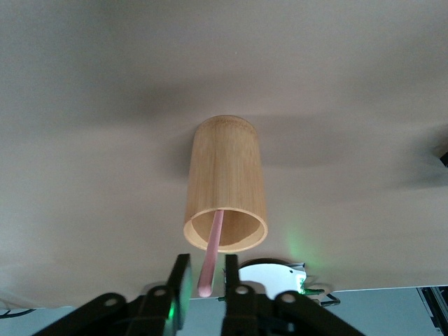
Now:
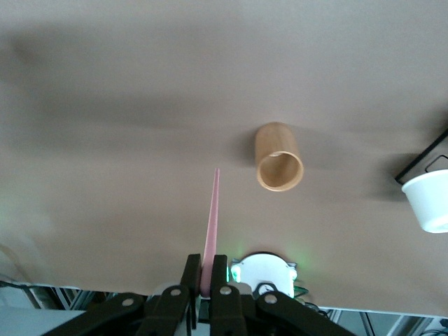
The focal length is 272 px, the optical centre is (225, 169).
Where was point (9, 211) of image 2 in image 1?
out of view
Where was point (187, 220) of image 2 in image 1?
[152, 243]
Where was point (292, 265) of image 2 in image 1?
[300, 265]
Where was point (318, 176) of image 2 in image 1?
[313, 175]
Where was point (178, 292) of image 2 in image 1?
on the gripper
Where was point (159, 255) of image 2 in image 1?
[140, 273]
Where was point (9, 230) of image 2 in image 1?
out of view
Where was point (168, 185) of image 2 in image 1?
[106, 215]
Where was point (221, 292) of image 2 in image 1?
on the gripper
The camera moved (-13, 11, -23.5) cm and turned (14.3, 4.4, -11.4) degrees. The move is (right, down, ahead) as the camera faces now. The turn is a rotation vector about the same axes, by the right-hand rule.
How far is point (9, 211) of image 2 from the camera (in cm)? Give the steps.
In image 1: out of view, so can't triangulate
Estimated depth ≈ 76.8 cm
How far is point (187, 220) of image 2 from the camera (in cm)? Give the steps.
In image 1: (152, 243)
Lens distortion: small
Without the rotation = (152, 243) rotated by (-14.3, -4.4, 11.4) degrees = (98, 305)
Disparity in x = 98 − 187 = -89 px
Pixels from centre = 98 − 225 = -127 px
Depth = (focal length × move right − pixels from centre × move ahead) ÷ disparity = (272 × (-13) − (-127) × (-23.5)) ÷ (-89) = (-3536 − 2984.5) ÷ (-89) = -6520.5 ÷ (-89) = 73.3 cm
